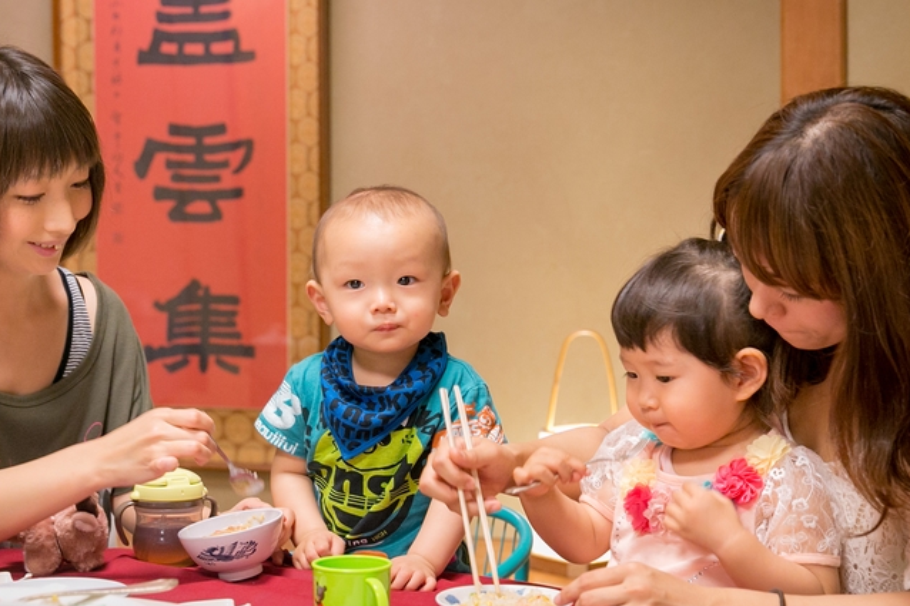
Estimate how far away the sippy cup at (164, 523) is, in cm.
155.6
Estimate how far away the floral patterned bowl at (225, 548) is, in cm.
142.7
